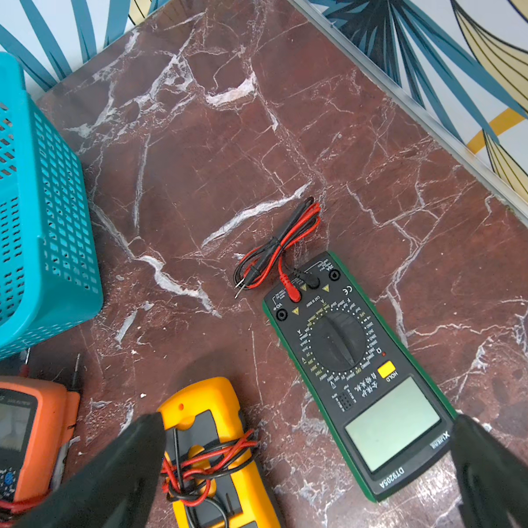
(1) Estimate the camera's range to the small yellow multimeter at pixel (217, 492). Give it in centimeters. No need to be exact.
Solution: approx. 22 centimeters
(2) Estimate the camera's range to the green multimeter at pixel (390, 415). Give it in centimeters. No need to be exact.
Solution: approx. 22 centimeters
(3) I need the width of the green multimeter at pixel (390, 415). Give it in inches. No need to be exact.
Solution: approx. 3 inches
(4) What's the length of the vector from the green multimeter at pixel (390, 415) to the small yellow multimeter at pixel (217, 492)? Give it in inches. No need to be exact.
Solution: approx. 5 inches
